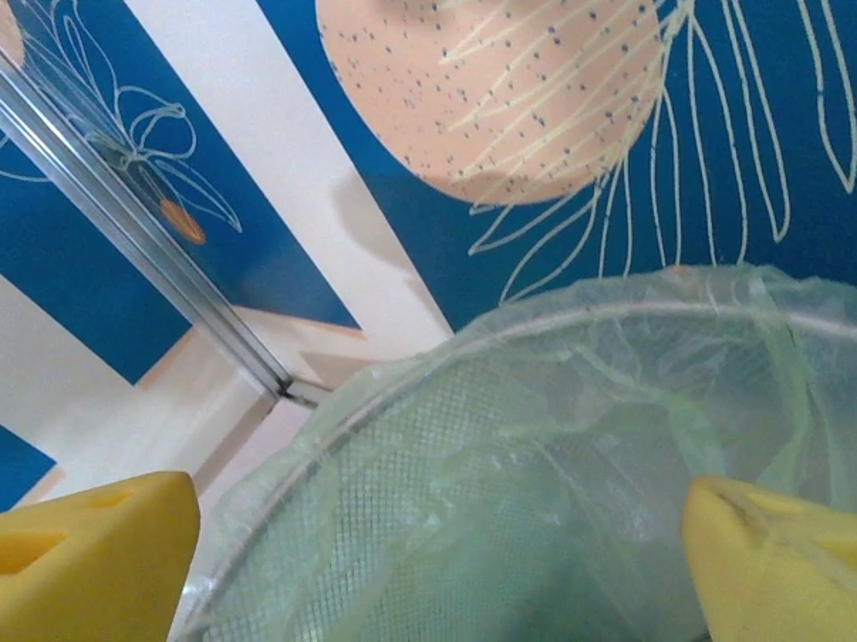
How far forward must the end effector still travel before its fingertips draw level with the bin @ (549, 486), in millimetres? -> 117 mm
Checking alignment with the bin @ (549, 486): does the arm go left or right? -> Right
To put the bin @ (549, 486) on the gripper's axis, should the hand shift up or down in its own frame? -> Down
